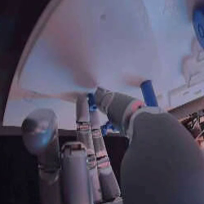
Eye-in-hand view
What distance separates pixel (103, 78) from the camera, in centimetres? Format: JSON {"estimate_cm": 12.5}
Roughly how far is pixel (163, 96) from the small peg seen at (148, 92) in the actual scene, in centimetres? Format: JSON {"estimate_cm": 11.0}
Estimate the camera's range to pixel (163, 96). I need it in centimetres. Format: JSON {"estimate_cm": 21.2}
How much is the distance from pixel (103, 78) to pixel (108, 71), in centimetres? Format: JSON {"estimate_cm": 1.0}
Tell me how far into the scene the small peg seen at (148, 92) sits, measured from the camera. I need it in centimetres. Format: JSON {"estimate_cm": 12.9}
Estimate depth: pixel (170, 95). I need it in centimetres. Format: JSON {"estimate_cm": 21.0}
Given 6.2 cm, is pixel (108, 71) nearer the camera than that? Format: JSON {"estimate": false}
